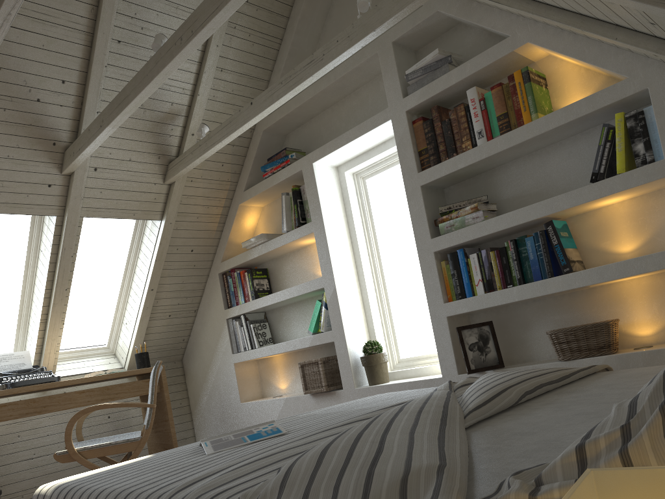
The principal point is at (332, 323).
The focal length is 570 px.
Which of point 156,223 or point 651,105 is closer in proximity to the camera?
point 651,105

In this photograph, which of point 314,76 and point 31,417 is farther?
point 31,417

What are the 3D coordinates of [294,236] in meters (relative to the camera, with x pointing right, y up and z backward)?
(-0.23, 0.53, -3.48)

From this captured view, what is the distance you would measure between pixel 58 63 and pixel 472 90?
6.43 ft

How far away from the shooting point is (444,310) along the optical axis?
2.76m

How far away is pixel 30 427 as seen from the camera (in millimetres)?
3711

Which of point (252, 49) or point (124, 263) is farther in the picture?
point (124, 263)

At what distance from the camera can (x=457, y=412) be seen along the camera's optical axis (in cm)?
114

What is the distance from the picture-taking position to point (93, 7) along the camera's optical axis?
2.68m

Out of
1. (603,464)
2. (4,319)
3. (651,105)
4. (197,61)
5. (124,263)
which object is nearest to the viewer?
(603,464)

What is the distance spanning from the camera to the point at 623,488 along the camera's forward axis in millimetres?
404

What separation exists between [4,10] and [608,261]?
2.37 meters

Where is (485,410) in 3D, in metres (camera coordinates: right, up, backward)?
(0.33, -0.19, -1.23)

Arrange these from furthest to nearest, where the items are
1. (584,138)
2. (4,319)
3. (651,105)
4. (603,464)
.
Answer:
(4,319)
(584,138)
(651,105)
(603,464)

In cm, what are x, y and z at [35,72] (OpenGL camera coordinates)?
(-140, 119, -269)

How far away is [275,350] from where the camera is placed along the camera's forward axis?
3.71m

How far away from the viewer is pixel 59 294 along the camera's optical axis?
3442 mm

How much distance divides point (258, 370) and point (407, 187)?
1915mm

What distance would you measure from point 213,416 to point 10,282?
1.64m

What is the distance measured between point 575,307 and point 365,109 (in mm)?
1625

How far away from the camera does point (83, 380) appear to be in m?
3.46

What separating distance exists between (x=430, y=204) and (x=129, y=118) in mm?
1697

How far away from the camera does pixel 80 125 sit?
116 inches
